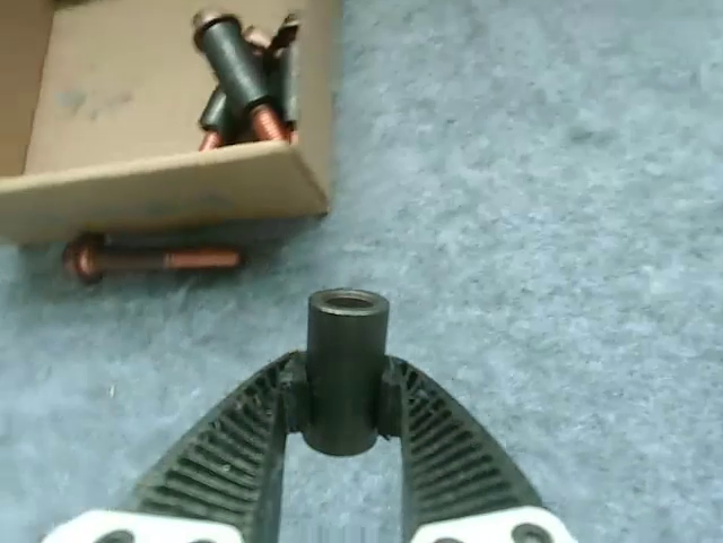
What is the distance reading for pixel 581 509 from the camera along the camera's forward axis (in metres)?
0.158

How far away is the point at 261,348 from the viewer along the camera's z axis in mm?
195

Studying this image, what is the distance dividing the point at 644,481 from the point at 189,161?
6.80 inches

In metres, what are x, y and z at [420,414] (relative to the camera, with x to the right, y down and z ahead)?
(0.010, 0.029, 0.103)

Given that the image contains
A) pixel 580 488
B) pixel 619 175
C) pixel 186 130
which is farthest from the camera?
pixel 186 130

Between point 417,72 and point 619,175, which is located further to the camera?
point 417,72

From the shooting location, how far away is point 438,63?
0.691 ft

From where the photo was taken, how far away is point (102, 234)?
0.217m

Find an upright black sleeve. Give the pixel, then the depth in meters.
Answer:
(345, 352), 0.110 meters

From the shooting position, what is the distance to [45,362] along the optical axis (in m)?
0.214

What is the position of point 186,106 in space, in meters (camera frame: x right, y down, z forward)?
(-0.084, -0.074, 0.229)

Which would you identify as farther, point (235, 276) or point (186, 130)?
point (186, 130)

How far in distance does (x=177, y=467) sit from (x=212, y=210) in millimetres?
129

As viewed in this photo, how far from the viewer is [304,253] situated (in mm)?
201

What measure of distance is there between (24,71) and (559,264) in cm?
25.6

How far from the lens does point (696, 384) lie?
16.1 centimetres

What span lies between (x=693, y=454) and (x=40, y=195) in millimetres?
231

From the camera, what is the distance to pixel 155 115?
0.232 m
